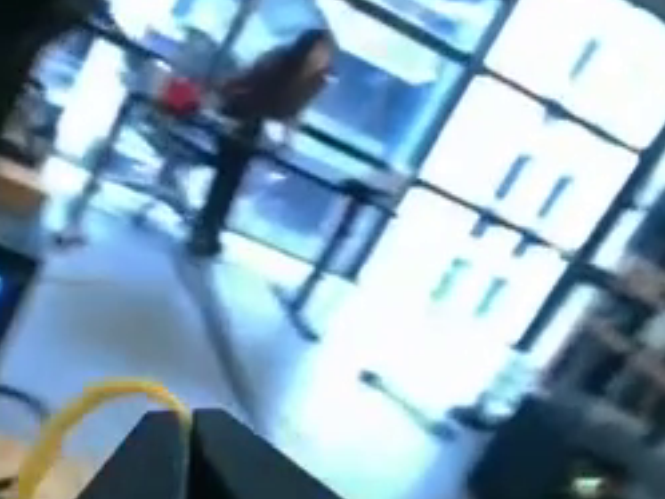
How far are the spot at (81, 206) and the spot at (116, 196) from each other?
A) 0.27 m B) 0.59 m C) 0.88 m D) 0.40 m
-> A) 0.27 m
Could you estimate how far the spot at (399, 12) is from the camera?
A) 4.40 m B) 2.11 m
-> A) 4.40 m
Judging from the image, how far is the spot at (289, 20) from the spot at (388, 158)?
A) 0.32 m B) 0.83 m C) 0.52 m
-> B) 0.83 m
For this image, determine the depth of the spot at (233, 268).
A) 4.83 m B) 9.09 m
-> A) 4.83 m
